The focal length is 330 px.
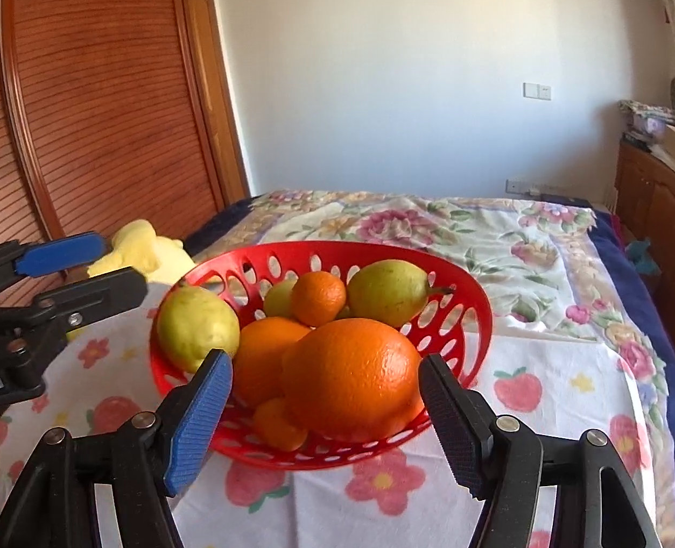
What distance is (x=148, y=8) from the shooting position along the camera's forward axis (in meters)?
0.703

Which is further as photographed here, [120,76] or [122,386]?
[120,76]

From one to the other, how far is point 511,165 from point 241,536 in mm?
2078

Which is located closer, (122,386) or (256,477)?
(256,477)

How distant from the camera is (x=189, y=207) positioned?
1.119 metres

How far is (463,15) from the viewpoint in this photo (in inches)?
51.17

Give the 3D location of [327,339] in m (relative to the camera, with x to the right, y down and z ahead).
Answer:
(-0.005, 0.037, 0.184)

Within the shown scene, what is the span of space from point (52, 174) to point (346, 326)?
87.8 centimetres

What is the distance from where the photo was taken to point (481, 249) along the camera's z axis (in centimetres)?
94.9

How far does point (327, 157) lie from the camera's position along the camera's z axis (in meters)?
2.093

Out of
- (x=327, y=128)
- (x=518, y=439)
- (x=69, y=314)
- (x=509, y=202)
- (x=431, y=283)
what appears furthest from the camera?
(x=327, y=128)

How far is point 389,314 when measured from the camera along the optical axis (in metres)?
0.253

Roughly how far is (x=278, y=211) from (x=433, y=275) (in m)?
1.051

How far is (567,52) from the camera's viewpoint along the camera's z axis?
1184mm

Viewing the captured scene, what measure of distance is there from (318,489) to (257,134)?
7.587ft

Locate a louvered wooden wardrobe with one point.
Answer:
[107,90]

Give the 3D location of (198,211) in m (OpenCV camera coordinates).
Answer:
(-0.527, -0.239, 1.171)

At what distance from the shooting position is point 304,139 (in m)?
2.064
